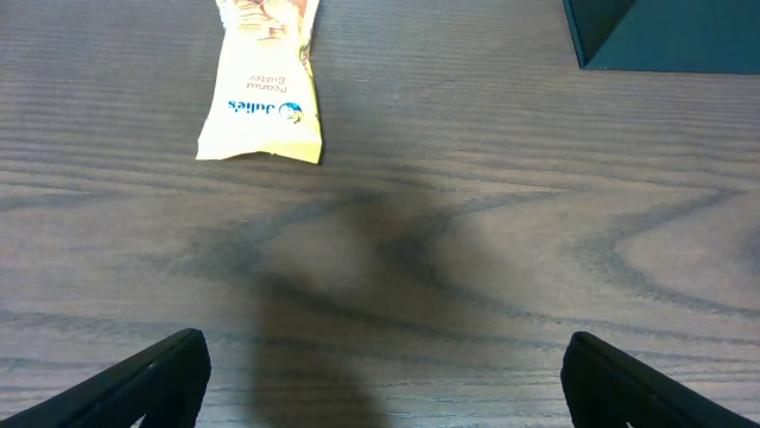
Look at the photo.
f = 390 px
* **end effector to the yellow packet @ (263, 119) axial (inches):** 5
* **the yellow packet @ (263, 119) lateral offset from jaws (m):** 0.06 to the left
